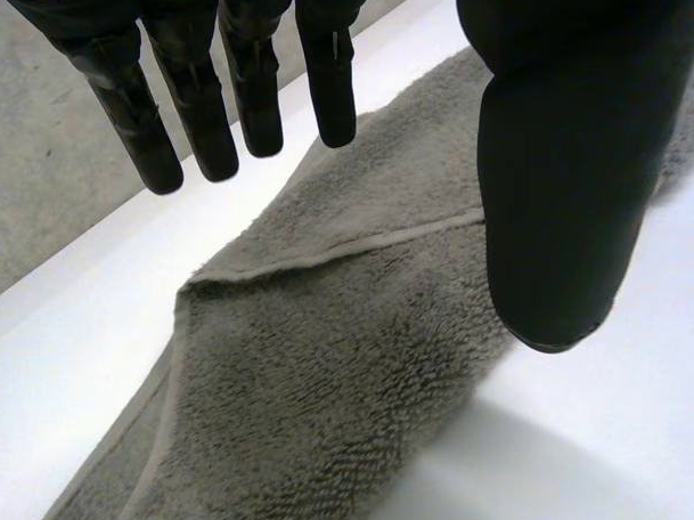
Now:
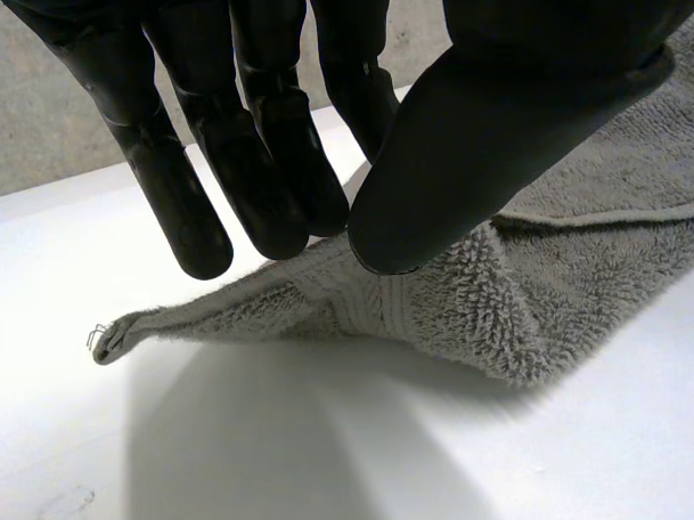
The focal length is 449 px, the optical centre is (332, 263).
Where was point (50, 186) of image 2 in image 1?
[15, 289]
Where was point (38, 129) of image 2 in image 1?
out of view
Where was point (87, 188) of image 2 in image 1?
[61, 274]
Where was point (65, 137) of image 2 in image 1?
[9, 233]
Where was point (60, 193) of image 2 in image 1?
[34, 290]
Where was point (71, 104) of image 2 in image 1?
[1, 197]
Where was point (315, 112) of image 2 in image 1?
hidden
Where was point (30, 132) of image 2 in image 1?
out of view
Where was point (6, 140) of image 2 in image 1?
out of view
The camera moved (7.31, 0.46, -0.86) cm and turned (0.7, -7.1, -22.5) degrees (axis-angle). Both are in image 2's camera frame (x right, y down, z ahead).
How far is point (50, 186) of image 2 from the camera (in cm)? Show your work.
Match in image 1: (15, 289)
Lens distortion: small
Corrected for the turn = (15, 289) rotated by (-0.7, 7.1, 22.5) degrees = (103, 188)
Shift in x = 103 − 50 = 53 px
Pixels from centre = 103 − 332 = -229 px
Depth = (focal length × move right − pixels from centre × move ahead) ÷ shift = (449 × 7.31 − (-229) × (-0.86)) ÷ 53 = (3282.19 − 196.94) ÷ 53 = 3085.25 ÷ 53 = 58.2 cm
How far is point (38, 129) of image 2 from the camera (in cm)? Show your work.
Match in image 1: out of view, so can't triangulate
Depth ≈ 57.3 cm
